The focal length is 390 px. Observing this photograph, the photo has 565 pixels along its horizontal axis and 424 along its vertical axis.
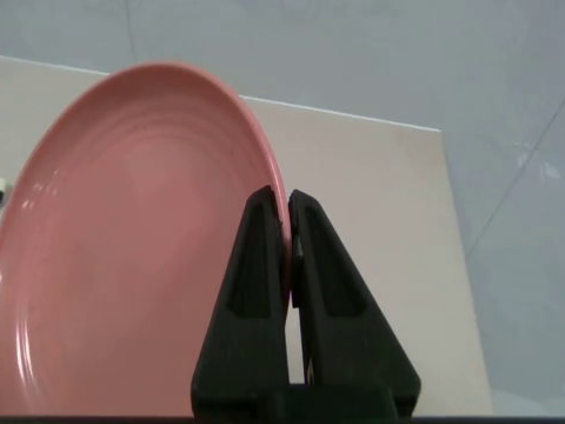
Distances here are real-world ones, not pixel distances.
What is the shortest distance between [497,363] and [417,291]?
92.4 centimetres

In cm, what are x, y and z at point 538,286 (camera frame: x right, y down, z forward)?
(59.5, 17.6, 93.7)

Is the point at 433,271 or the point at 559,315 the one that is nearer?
the point at 433,271

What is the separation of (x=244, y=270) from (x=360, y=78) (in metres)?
0.685

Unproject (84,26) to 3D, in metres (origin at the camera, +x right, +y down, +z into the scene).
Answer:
(-0.411, -0.383, 0.756)

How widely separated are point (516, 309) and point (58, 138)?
1.111 meters

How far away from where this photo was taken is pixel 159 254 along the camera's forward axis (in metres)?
0.157

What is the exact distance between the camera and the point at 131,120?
0.164 metres

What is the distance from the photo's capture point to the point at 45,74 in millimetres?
786

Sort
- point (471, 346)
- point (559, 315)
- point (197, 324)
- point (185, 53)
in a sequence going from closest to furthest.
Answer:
point (197, 324), point (471, 346), point (185, 53), point (559, 315)

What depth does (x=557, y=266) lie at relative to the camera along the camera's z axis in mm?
887

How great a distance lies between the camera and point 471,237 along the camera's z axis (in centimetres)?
88.0

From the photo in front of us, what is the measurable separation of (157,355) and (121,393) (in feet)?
0.074

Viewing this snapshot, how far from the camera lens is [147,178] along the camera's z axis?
6.40 inches

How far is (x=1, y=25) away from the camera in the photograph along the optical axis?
795mm

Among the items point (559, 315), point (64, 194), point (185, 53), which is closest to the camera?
point (64, 194)

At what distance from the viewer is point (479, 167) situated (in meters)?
0.772

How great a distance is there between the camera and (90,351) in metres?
0.161

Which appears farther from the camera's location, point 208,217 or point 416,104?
point 416,104

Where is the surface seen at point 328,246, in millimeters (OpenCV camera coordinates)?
(11, 9, 99)

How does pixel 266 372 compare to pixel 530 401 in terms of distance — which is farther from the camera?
pixel 530 401

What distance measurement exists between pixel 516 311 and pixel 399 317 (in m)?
0.768

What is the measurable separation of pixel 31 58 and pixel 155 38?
34.0 centimetres
